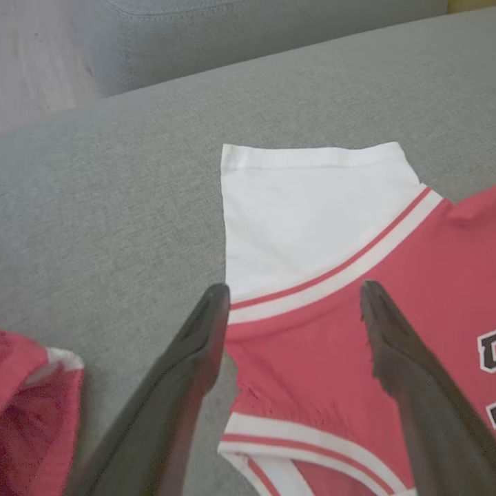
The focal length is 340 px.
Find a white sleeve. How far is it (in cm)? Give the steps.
Pixel: (306, 206)
Opposite edges: (225, 223), (395, 218)
Apparent size = √((395 − 225)² + (223 − 218)²) = 170 px
Actual size ≈ 11.7 cm
Distance from the camera = focal length × actual size / apparent size = 340 × 11.7 / 170 = 23.4 cm
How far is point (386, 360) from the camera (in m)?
0.079
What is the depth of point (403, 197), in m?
0.242
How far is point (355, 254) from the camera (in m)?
0.220
